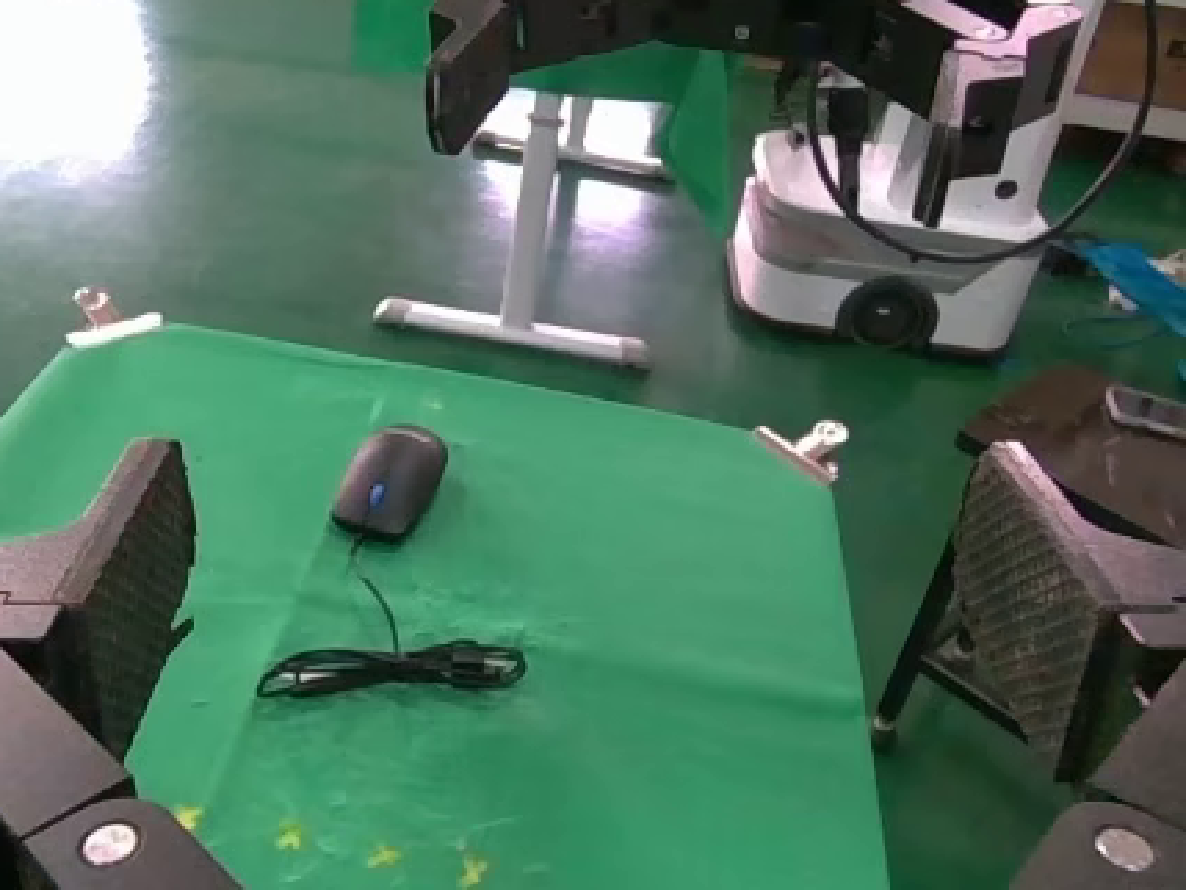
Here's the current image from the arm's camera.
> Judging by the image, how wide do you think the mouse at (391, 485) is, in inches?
2.4 inches.
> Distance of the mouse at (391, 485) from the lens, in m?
0.780 metres.
